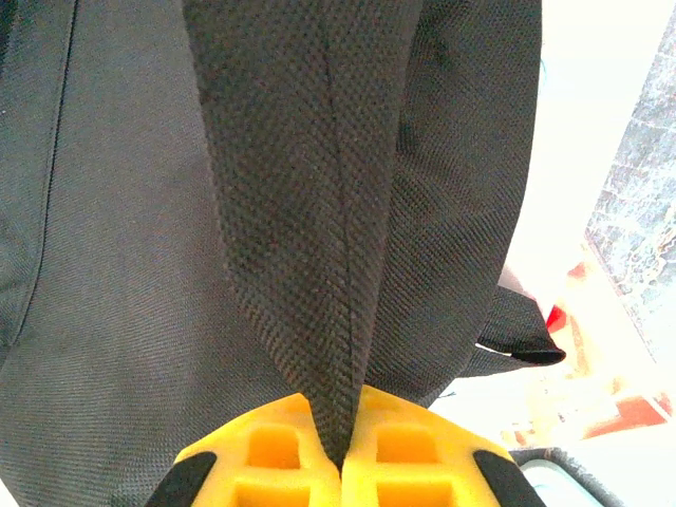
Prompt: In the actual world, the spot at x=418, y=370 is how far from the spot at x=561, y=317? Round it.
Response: 9 cm

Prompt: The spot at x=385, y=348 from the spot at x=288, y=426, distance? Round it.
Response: 5 cm

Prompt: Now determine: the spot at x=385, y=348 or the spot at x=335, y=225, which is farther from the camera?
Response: the spot at x=385, y=348

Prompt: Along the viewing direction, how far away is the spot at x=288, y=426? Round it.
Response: 7 cm

